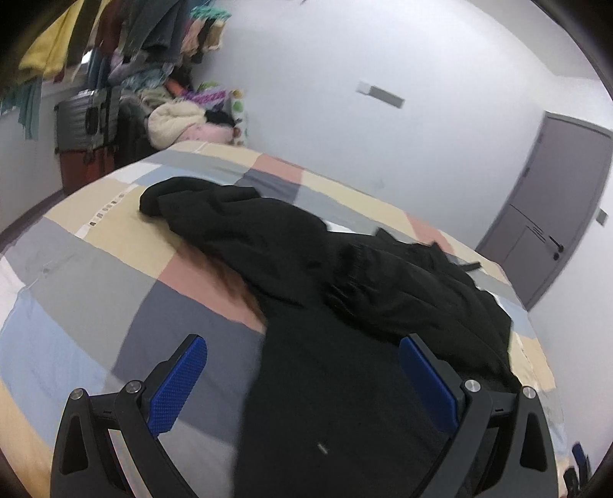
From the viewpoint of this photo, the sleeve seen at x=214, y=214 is 345 mm away.
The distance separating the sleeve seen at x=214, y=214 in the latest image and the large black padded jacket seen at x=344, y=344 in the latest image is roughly 271 mm.
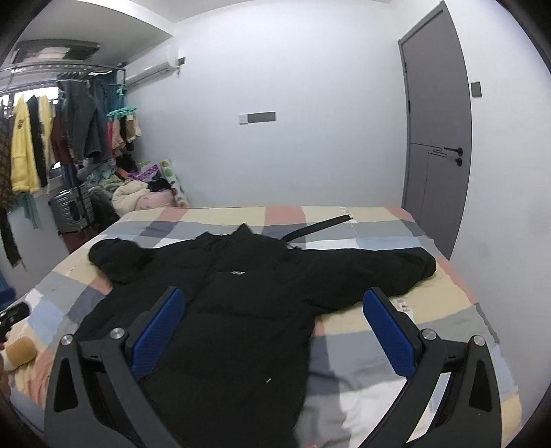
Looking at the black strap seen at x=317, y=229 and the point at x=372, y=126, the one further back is the point at x=372, y=126.
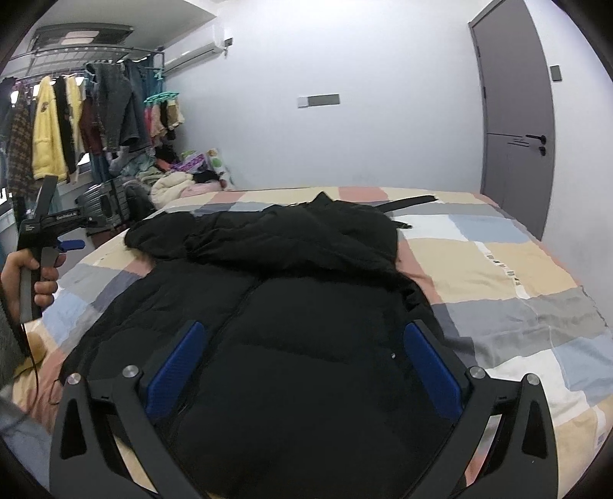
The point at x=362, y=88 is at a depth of 1458 mm.
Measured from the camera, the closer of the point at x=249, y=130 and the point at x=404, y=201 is the point at x=404, y=201.
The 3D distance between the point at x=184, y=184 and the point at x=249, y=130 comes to 733 mm.
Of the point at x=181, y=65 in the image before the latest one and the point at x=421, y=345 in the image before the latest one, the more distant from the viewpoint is the point at x=181, y=65 in the image before the latest one.
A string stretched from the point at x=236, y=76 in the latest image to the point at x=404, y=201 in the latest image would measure 1874 mm.
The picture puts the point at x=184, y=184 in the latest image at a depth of 1802 mm.
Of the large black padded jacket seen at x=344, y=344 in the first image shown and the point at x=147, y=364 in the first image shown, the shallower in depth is the point at x=147, y=364 in the first image shown.
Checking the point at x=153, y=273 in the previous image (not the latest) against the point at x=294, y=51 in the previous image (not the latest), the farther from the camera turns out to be the point at x=294, y=51 in the previous image (not the latest).
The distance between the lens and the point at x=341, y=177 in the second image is 1863 mm.
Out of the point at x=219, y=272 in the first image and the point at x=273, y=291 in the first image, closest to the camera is the point at x=273, y=291 in the first image.
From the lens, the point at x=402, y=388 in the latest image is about 185 mm away.
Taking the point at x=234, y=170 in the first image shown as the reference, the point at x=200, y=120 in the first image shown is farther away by 587 mm.
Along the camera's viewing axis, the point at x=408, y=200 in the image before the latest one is 1657 mm out.
